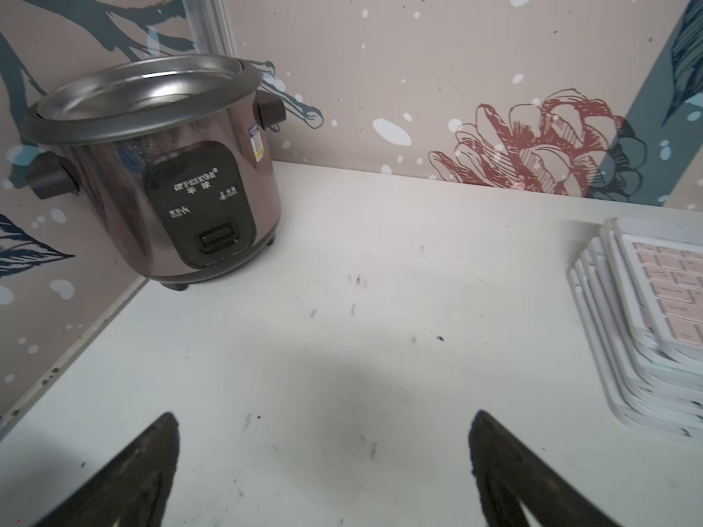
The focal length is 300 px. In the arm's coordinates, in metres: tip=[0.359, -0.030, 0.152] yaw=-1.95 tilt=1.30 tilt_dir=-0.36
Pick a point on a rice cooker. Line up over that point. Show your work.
Rice cooker: pixel (158, 183)
Where the gripper would land: (332, 514)
Offset right in the picture ≈ -0.123 m
Offset up in the picture ≈ 0.163 m
Picture right, in the arm's axes = (cos(yaw), sin(yaw)) = (cos(-1.95), sin(-1.95)) = (-0.370, -0.929)
Picture up, in the arm's axes = (-sin(yaw), cos(yaw)) = (0.929, -0.370)
Move = offset right × picture right + offset up × picture up = -0.123 × (-0.370, -0.929) + 0.163 × (0.929, -0.370) = (0.197, 0.054) m
Goal = tip + move = (0.359, -0.030) + (0.197, 0.054) = (0.556, 0.024) m
Length of the move = √(0.197² + 0.054²) = 0.204 m
Lined up already (within 0.02 m)? 0.204 ≥ 0.02, so no
